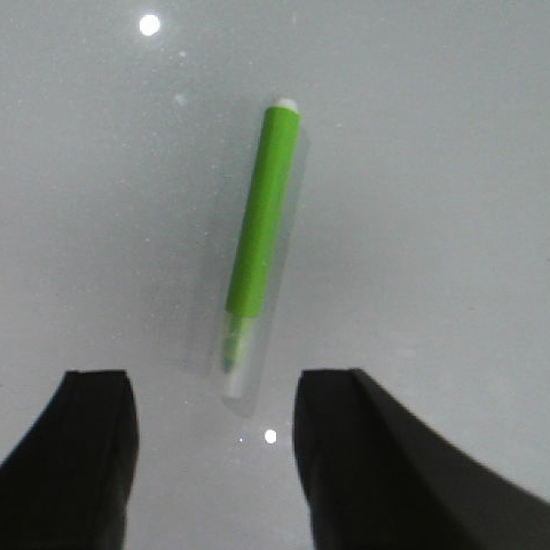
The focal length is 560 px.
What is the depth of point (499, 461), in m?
0.234
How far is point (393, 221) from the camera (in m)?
0.249
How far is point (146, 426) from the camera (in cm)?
26.0
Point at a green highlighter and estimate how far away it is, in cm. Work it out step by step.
Position in the image: (280, 131)
Opposite edges: (239, 244), (272, 251)
Size in pixels = √((272 − 239)² + (251 − 244)²) = 34 px
Real size ≈ 1.5 cm
Depth = focal length × real size / size in pixels = 560 × 1.5 / 34 = 24.7 cm
